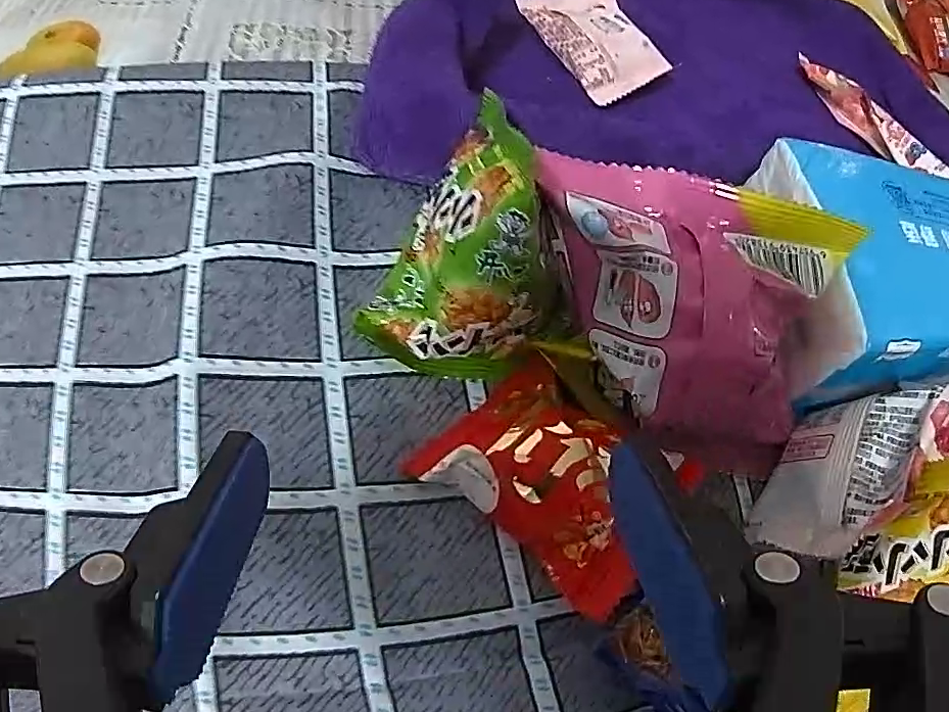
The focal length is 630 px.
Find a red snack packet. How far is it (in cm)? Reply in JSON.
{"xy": [541, 490], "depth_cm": 15.0}
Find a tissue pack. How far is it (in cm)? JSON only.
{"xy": [919, 268], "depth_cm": 17.0}
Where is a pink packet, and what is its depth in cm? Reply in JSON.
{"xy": [664, 307], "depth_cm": 14.7}
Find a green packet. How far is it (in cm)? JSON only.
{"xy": [469, 268], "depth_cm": 15.8}
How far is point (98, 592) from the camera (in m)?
0.065
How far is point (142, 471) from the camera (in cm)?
15.3
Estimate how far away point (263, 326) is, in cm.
18.3
